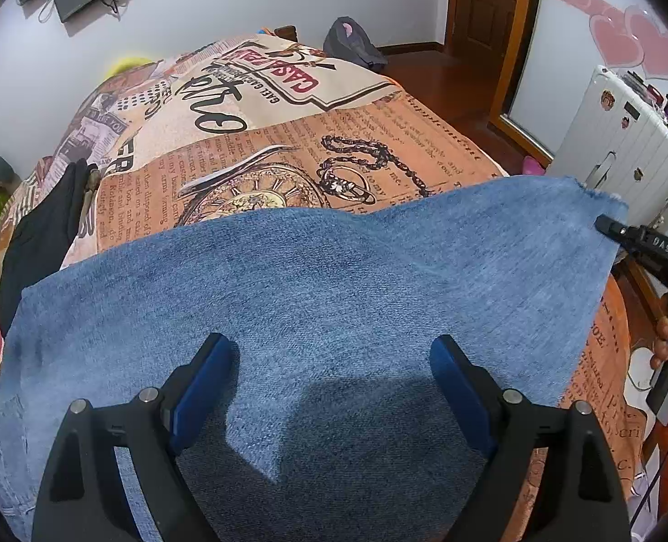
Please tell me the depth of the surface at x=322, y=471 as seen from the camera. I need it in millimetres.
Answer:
89
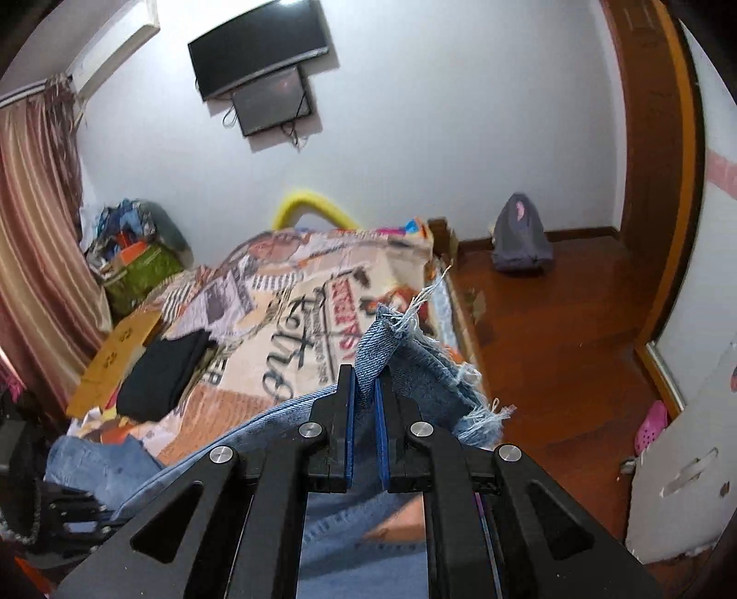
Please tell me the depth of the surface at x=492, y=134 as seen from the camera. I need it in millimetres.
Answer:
1183
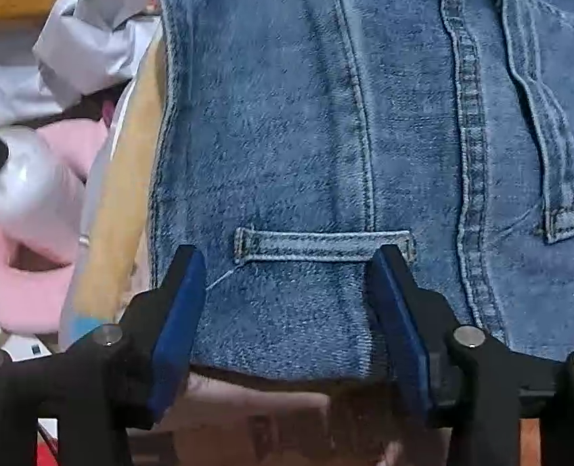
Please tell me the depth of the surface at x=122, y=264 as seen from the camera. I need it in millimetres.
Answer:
145
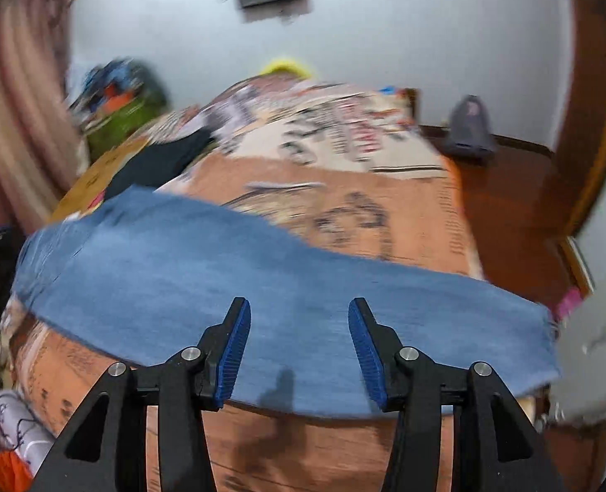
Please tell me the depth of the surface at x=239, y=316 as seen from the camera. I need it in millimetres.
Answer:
97
